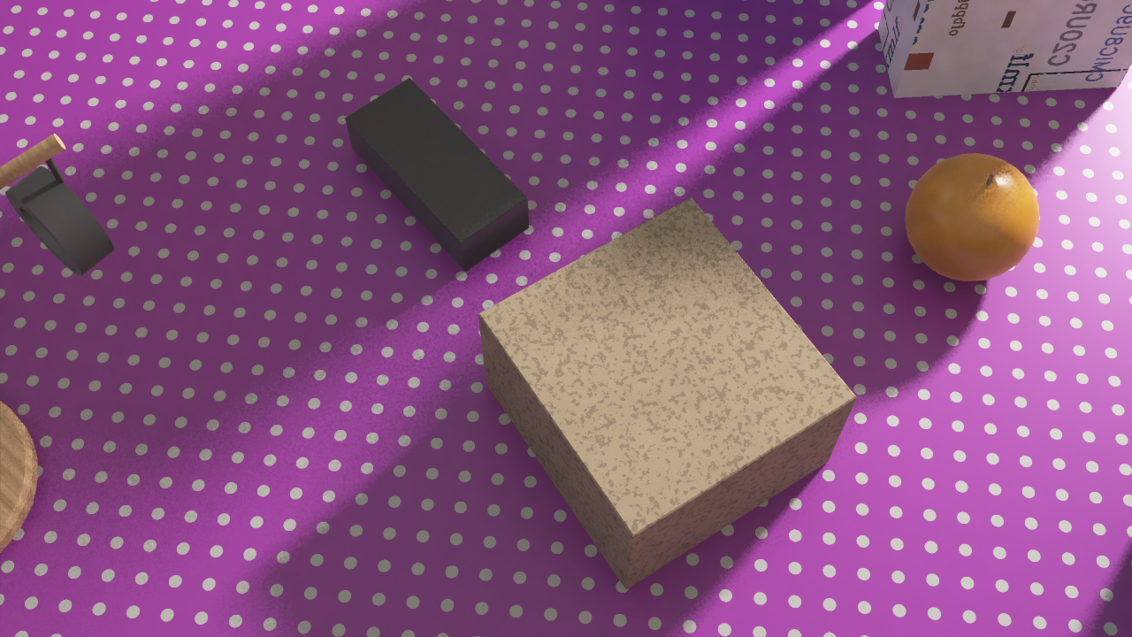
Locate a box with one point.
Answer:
(661,388)

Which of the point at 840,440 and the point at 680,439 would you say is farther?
the point at 840,440

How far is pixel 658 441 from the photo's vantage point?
2.112 feet

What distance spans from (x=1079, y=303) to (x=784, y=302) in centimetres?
17.6

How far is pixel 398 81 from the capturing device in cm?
86.0

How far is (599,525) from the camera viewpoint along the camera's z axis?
0.674m

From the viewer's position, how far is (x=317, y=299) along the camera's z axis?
2.561 feet

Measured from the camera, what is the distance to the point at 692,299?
2.238ft

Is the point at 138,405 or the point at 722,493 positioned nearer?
the point at 722,493

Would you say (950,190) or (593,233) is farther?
(593,233)

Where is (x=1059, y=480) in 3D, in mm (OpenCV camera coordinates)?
(274, 90, 724)

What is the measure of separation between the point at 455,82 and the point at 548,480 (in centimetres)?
28.7

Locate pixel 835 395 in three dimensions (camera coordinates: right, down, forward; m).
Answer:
(0.135, 0.038, 0.656)

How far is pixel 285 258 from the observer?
2.606 ft

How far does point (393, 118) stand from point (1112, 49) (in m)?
0.453

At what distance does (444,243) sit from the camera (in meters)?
0.790

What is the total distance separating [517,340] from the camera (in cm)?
67.1

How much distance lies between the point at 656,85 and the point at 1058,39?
25.1 centimetres
